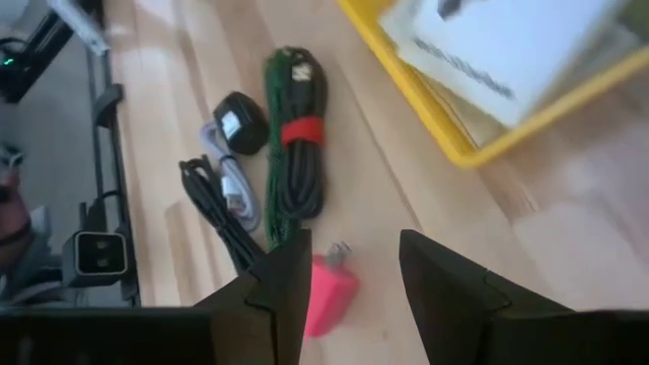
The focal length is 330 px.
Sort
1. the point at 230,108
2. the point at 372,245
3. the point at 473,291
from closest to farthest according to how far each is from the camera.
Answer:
1. the point at 473,291
2. the point at 372,245
3. the point at 230,108

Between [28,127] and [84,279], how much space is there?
3.239 m

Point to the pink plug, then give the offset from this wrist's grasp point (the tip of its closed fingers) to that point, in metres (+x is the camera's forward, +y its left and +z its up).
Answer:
[330, 292], offset (0.083, 0.008, -0.043)

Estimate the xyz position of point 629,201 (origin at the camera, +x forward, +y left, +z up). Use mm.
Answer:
(157, -146, -7)

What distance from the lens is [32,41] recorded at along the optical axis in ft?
1.834

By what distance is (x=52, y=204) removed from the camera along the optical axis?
7.094ft

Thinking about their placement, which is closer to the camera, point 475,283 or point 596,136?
point 475,283

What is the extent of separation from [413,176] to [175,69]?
302 millimetres

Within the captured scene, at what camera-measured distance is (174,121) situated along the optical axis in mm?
351

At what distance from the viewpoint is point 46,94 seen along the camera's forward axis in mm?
2589

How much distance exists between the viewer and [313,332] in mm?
195

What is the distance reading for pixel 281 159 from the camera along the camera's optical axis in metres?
0.246

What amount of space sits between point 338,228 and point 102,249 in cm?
24.1

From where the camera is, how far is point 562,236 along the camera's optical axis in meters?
0.167

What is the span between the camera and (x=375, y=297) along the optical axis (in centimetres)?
20.8

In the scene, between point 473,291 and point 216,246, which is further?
point 216,246

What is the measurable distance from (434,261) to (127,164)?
15.61 inches

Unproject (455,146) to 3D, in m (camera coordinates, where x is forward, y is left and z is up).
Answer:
(0.151, -0.060, 0.018)
